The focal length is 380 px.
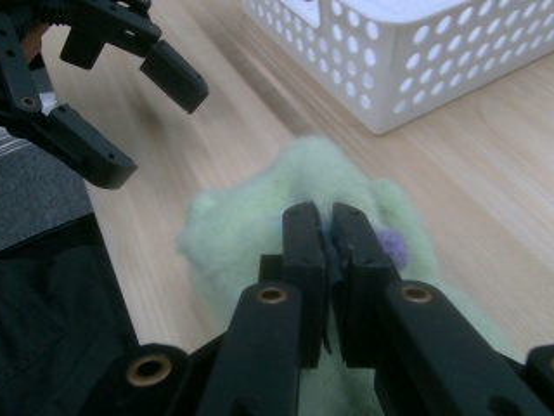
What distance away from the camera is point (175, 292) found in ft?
0.623

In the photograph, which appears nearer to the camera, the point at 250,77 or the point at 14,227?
the point at 250,77

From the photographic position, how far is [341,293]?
77mm

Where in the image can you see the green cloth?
(243, 227)

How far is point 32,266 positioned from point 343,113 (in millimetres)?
293

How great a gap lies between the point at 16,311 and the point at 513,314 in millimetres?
328

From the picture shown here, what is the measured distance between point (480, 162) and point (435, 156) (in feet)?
0.086

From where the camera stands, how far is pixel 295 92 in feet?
0.894

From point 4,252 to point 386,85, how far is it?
417 mm

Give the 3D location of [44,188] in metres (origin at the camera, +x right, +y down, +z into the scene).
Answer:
(-0.659, -0.057, 1.076)

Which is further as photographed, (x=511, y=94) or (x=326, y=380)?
(x=511, y=94)

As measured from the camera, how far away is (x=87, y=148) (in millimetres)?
162

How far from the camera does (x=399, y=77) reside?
199 millimetres

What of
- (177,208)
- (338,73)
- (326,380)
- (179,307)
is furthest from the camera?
(338,73)

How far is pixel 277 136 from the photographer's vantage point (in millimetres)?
248

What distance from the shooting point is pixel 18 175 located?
3.646 feet

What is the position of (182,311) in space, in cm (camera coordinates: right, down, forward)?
(-4.6, 5.0, 18.4)

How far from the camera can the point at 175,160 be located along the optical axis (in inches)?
9.51
